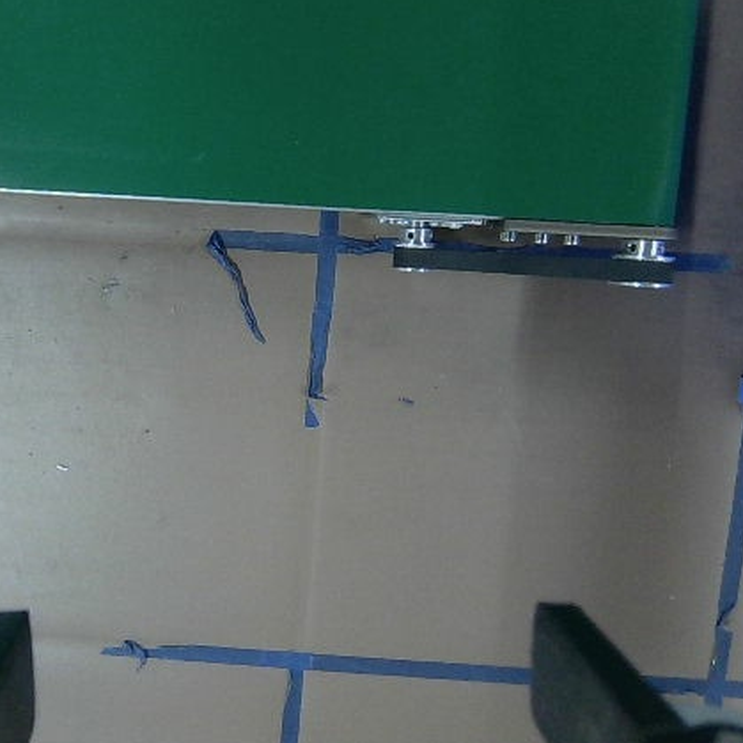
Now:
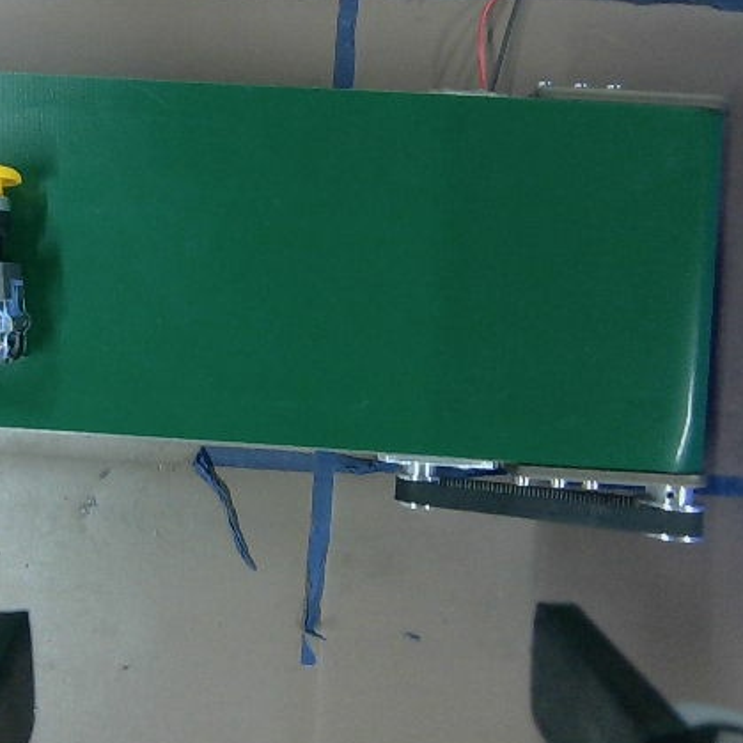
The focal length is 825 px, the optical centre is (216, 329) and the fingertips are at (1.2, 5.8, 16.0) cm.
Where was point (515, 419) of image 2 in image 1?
[501, 172]
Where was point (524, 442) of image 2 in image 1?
[510, 195]
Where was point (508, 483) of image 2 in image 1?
[496, 245]
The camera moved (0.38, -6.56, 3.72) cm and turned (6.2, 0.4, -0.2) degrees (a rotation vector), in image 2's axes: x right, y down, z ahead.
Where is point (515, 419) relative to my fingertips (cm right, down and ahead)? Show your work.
Same point in image 1: (501, 172)
Lens distortion: small
With the camera's turn undone = (501, 172) rotated by (-6.2, -0.4, 0.2) degrees = (491, 264)
Parallax in y = 264 − 419 = -155 px
Pixels from centre = 264 − 329 = -65 px
Depth = (focal length × move down − pixels from centre × move ahead) / parallax = (825 × (-6.56) − (-65) × 3.72) / (-155) = (-5412 − (-241.8)) / (-155) = -5170.2 / (-155) = 33.4 cm
Right of the camera = (x − centre x) × depth / focal length = (515 − 216) × 33.4 / 825 = 12.1 cm
Down from the camera = (y − centre y) × depth / focal length = (419 − 329) × 33.4 / 825 = 3.6 cm
From the fingertips = (right, down, depth) − fingertips = (12.1, 3.6, 33.4) − (1.2, 5.8, 16.0) = (10.9, -2.2, 17.4) cm
Between the fingers? no
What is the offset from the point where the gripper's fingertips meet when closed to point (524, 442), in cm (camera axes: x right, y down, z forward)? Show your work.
Same point in image 1: (510, 195)
Lens distortion: small
With the camera's turn undone = (510, 195) rotated by (-6.2, -0.4, 0.2) degrees = (500, 287)
Parallax in y = 287 − 442 = -155 px
Pixels from centre = 287 − 329 = -42 px
Depth = (focal length × move down − pixels from centre × move ahead) / parallax = (825 × (-6.56) − (-42) × 3.72) / (-155) = (-5412 − (-156.24)) / (-155) = -5255.76 / (-155) = 33.9 cm
Right of the camera = (x − centre x) × depth / focal length = (524 − 216) × 33.9 / 825 = 12.7 cm
Down from the camera = (y − centre y) × depth / focal length = (442 − 329) × 33.9 / 825 = 4.6 cm
From the fingertips = (right, down, depth) − fingertips = (12.7, 4.6, 33.9) − (1.2, 5.8, 16.0) = (11.5, -1.2, 17.9) cm
Between the fingers? no
